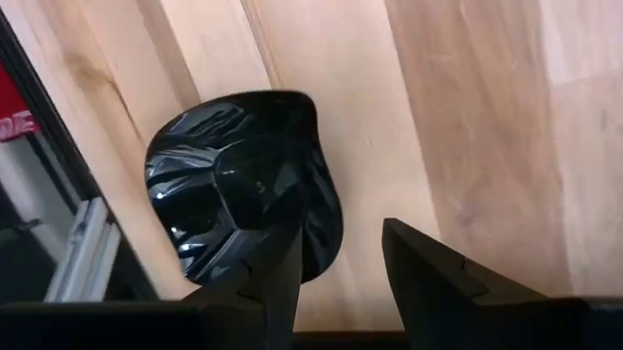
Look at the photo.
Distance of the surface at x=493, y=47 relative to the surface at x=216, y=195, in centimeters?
11.3 centimeters.
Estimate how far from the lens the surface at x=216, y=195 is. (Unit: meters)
0.128 meters.
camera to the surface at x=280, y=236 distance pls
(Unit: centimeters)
8.9 centimeters.
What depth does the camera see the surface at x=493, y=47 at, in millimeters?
105 millimeters.
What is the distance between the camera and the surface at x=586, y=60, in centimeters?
9.8 centimeters.
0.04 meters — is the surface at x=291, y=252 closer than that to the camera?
Nope.
